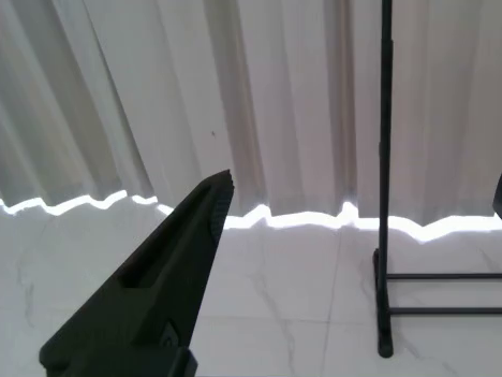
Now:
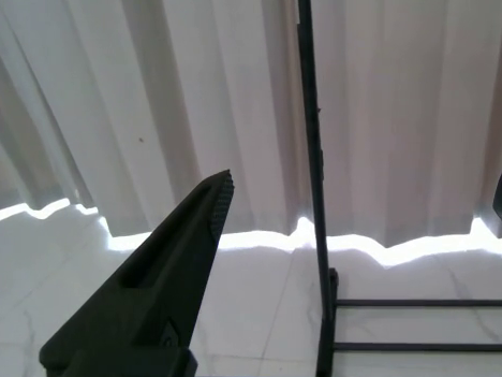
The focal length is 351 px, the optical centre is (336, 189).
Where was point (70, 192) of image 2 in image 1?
[129, 185]
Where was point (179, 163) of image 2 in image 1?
[240, 156]
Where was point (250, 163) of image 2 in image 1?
[303, 156]
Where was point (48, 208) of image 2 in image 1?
[109, 199]
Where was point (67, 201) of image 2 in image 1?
[124, 193]
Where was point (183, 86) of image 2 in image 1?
[250, 87]
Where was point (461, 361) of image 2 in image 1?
[499, 321]
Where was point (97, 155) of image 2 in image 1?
[169, 148]
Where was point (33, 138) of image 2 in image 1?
[100, 134]
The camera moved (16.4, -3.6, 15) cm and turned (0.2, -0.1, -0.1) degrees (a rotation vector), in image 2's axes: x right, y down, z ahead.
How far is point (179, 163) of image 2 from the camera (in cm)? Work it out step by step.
In image 1: (240, 156)
Lens distortion: small
Without the rotation = (240, 156) rotated by (-0.2, 0.1, 0.1) degrees = (241, 157)
Shift in x = 241 - 179 = 62 px
Pixels from centre = 241 - 336 = -95 px
Depth = (focal length * move right - pixels from centre * move ahead) / shift = (351 * 16.4 - (-95) * 15) / 62 = (5756.4 - (-1425)) / 62 = 7181.4 / 62 = 115.8 cm
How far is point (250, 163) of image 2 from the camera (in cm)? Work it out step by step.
In image 1: (303, 156)
Lens distortion: small
Without the rotation = (303, 156) rotated by (-0.2, 0.1, 0.1) degrees = (304, 157)
Shift in x = 304 - 250 = 54 px
Pixels from centre = 304 - 336 = -32 px
Depth = (focal length * move right - pixels from centre * move ahead) / shift = (351 * 16.4 - (-32) * 15) / 54 = (5756.4 - (-480)) / 54 = 6236.4 / 54 = 115.5 cm
